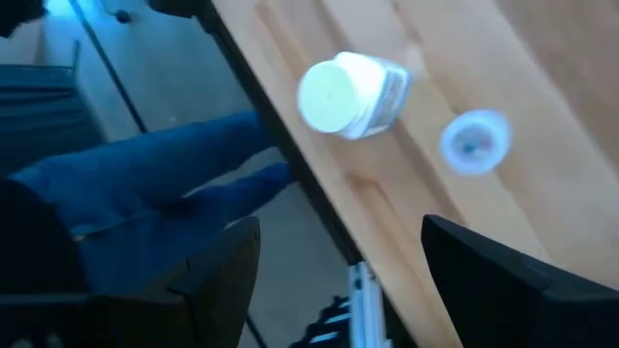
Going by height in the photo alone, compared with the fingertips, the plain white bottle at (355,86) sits higher.
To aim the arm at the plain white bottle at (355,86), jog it 1 centimetre right and 4 centimetres up.
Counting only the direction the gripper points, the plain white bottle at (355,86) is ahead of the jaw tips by 8 centimetres.
